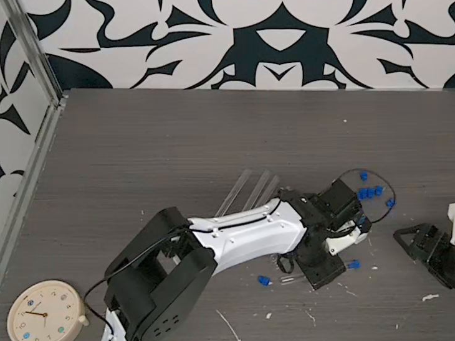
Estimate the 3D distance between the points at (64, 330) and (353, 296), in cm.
52.5
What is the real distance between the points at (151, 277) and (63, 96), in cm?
89.1
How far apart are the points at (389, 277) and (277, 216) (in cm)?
41.1
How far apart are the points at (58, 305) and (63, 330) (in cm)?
4.7
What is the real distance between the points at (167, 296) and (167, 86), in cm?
84.9
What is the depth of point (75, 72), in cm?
124.5
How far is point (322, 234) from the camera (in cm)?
66.4
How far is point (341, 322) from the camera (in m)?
0.867
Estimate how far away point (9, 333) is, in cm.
81.5
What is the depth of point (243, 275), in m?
0.920
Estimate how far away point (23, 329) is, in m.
0.829
